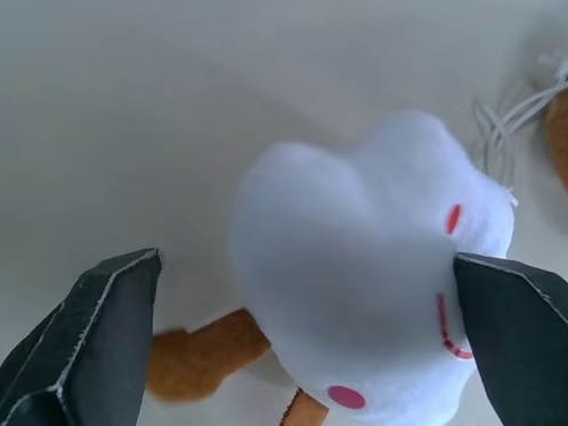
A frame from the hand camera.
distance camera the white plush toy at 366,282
approx. 8.9 cm
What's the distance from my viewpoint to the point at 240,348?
approx. 10.8 cm
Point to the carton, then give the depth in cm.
There isn't a carton in this view.
